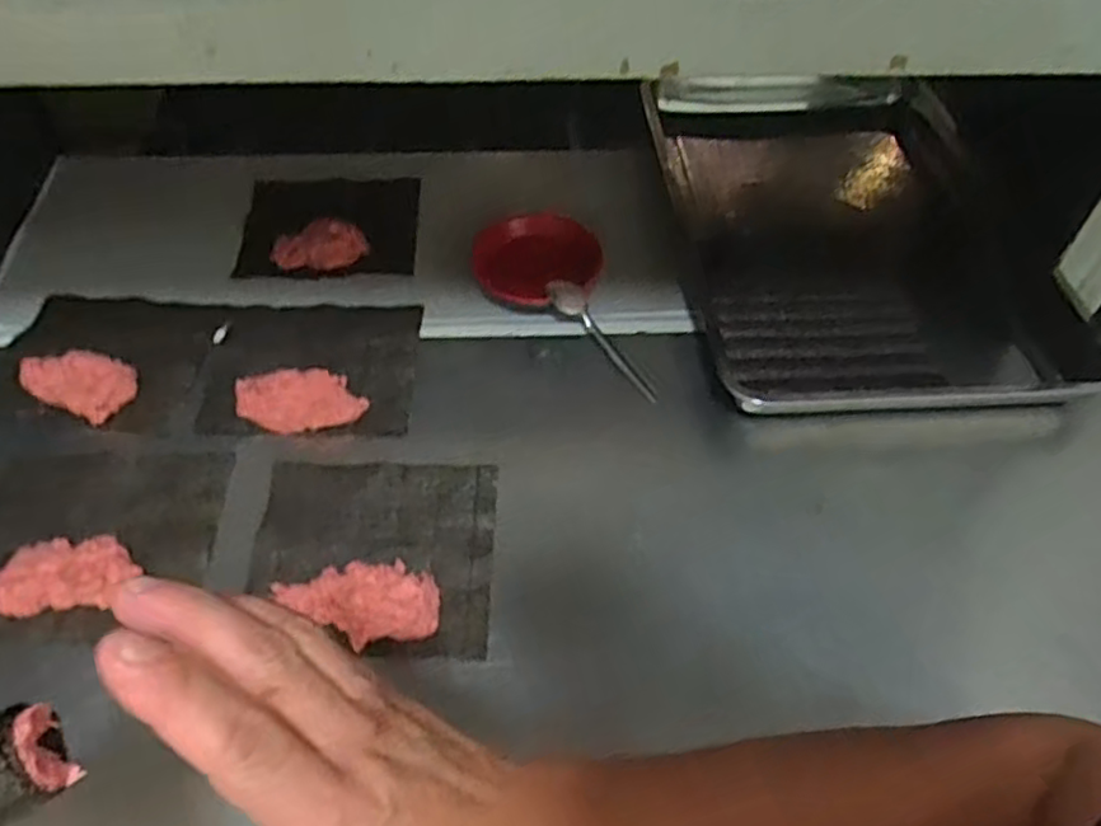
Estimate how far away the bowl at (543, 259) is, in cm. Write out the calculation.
Edges: (470, 261), (604, 261)
Physical span across the view ~ 14.2 cm
Span in pixels = 604 - 470 = 134 px
Focal length ~ 810 px
Depth = focal length * physical span / span in pixels = 810 * 14.2 / 134 = 85.8 cm
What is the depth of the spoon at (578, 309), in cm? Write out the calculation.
Edges: (545, 288), (656, 397)
Physical span across the view ~ 15.6 cm
Span in pixels = sqrt((656 - 545)**2 + (397 - 288)**2) = 156 px
Depth = focal length * physical span / span in pixels = 810 * 15.6 / 156 = 81.0 cm
